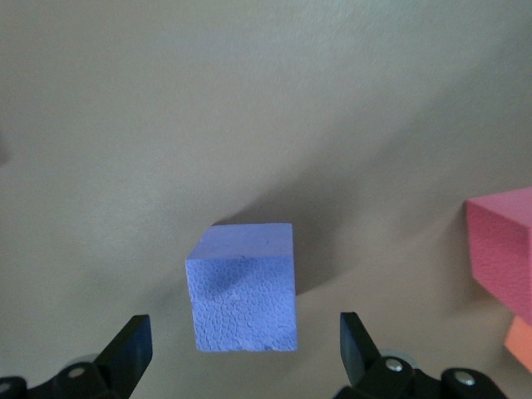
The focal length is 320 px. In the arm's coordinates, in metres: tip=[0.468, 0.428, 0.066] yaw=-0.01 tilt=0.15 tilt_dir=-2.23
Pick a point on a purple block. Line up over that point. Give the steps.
Purple block: pixel (241, 280)
Spot straight below the gripper: (246, 317)
Gap right in the image ≈ -0.002 m
Gap up in the image ≈ 0.021 m
Image right, in the arm's axes = (cos(yaw), sin(yaw)) = (cos(-0.01), sin(-0.01)) = (1.000, -0.010)
Image up, in the arm's axes = (-sin(yaw), cos(yaw)) = (0.010, 1.000)
Move = gap right × image right + gap up × image up = -0.002 × (1.000, -0.010) + 0.021 × (0.010, 1.000) = (-0.002, 0.021) m
New position = tip + move = (0.468, 0.428) + (-0.002, 0.021) = (0.466, 0.449) m
Length of the move = √((-0.002)² + 0.021²) = 0.021 m
Lined up already (within 0.02 m)? 0.021 ≥ 0.02, so no
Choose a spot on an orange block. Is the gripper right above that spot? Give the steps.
Orange block: pixel (518, 342)
Spot straight below the gripper: (246, 317)
Gap right in the image ≈ 0.184 m
Gap up in the image ≈ -0.056 m
Image right, in the arm's axes = (cos(yaw), sin(yaw)) = (cos(-0.01), sin(-0.01)) = (1.000, -0.010)
Image up, in the arm's axes = (-sin(yaw), cos(yaw)) = (0.010, 1.000)
Move = gap right × image right + gap up × image up = 0.184 × (1.000, -0.010) + (-0.056) × (0.010, 1.000) = (0.183, -0.058) m
New position = tip + move = (0.468, 0.428) + (0.183, -0.058) = (0.651, 0.370) m
Length of the move = √(0.183² + (-0.058)²) = 0.192 m
Lined up (within 0.02 m)? 0.192 ≥ 0.02, so no
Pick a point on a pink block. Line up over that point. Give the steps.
Pink block: pixel (499, 218)
Spot straight below the gripper: (246, 317)
Gap right in the image ≈ 0.142 m
Gap up in the image ≈ 0.042 m
Image right, in the arm's axes = (cos(yaw), sin(yaw)) = (cos(-0.01), sin(-0.01)) = (1.000, -0.010)
Image up, in the arm's axes = (-sin(yaw), cos(yaw)) = (0.010, 1.000)
Move = gap right × image right + gap up × image up = 0.142 × (1.000, -0.010) + 0.042 × (0.010, 1.000) = (0.142, 0.041) m
New position = tip + move = (0.468, 0.428) + (0.142, 0.041) = (0.610, 0.469) m
Length of the move = √(0.142² + 0.041²) = 0.148 m
Lined up already (within 0.02 m)? 0.148 ≥ 0.02, so no
